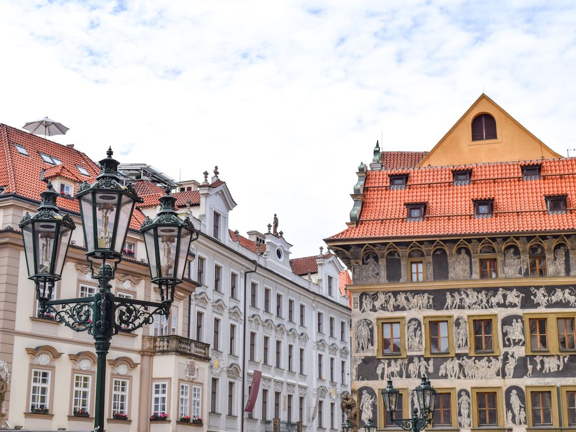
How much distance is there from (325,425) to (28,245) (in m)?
43.6

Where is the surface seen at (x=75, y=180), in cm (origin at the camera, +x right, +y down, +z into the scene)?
(-852, -142, 3389)

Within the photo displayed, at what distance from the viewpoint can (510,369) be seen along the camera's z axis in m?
29.8

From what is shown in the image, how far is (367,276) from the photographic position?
31610mm

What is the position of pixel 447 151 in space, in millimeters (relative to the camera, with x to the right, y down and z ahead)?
(6656, -2696, 35443)

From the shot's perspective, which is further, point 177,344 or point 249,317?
point 249,317

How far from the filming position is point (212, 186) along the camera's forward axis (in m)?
41.5

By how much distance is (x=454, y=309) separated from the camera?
30674 millimetres

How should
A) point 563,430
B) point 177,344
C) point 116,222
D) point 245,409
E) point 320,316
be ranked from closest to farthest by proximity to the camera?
1. point 116,222
2. point 563,430
3. point 177,344
4. point 245,409
5. point 320,316

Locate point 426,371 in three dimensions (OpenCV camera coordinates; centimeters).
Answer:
(495, 554, 3026)

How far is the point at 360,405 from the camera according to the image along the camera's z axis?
30358 mm

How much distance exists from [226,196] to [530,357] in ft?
60.5

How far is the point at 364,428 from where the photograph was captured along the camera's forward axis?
29828 mm

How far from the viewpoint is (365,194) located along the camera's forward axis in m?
33.8

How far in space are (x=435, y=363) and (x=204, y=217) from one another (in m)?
14.5

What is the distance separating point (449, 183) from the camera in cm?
3360

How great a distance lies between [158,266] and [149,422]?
24492 millimetres

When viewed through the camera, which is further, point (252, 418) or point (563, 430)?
point (252, 418)

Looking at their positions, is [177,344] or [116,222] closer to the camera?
[116,222]

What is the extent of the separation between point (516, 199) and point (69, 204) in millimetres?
17327

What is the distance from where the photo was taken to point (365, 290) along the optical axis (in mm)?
31344

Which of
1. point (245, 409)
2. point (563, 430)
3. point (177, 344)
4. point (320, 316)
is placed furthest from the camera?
point (320, 316)

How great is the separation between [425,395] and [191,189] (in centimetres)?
2802
